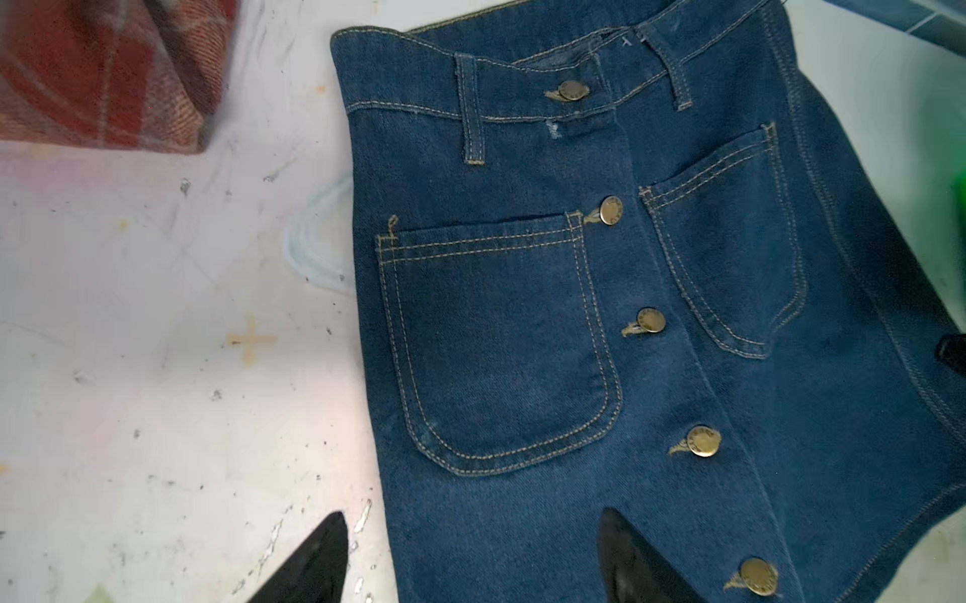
1. Tell me: left or right, which way does the denim located at (531,413) have to move in this photo to be in line with the gripper?
left
2. In comparison with the denim located at (531,413), is the cloth located at (112,70) positioned left or right in the photo?
left
3. Direction in the image for moving the denim located at (531,413) to the cloth located at (112,70)? Answer up or down.
up
4. Would advancing the gripper 12 cm along its pointing direction leave the fingertips short of the point level with the denim located at (531,413)?
nope
